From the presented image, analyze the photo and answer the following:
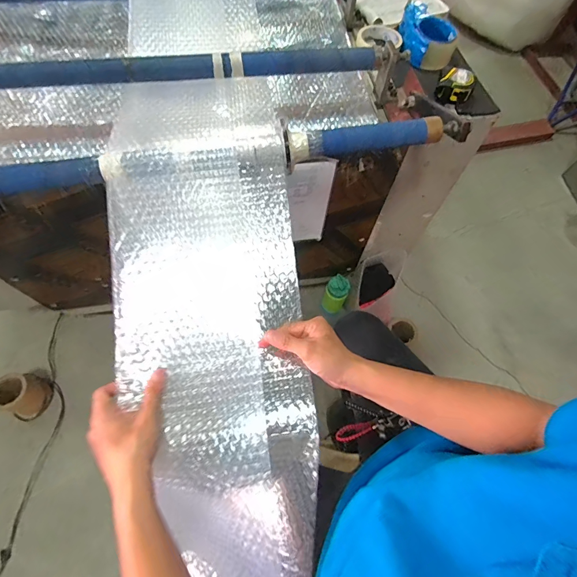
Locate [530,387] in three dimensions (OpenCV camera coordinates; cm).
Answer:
(81.3, 32.7, 117.8)

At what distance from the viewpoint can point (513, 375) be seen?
46.70 inches

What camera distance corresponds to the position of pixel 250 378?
0.429 metres

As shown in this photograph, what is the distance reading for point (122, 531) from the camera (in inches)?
13.59

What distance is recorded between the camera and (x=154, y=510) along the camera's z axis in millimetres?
360

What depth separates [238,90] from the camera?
0.555 metres

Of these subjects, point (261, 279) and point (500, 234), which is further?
point (500, 234)

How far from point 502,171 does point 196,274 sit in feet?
5.557

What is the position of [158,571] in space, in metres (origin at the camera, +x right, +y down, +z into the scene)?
(-0.115, 0.250, 0.333)

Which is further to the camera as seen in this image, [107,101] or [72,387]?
[72,387]

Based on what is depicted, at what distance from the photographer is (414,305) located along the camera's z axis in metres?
1.356

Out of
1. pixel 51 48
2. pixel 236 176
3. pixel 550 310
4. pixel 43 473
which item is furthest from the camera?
pixel 550 310

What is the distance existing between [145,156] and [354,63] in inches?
14.83

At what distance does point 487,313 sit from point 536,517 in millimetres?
1244

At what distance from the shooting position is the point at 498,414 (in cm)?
35.8

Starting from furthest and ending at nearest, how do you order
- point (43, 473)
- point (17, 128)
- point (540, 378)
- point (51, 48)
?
point (540, 378) → point (43, 473) → point (51, 48) → point (17, 128)

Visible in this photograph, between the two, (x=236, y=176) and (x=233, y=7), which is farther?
(x=233, y=7)

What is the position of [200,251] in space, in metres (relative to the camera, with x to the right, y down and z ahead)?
(-0.114, -0.050, 0.450)

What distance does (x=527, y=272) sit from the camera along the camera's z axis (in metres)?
1.412

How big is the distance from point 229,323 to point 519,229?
154.1 centimetres

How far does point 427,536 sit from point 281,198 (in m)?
0.374

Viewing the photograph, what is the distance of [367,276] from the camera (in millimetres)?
1133

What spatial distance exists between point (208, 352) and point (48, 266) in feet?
2.002
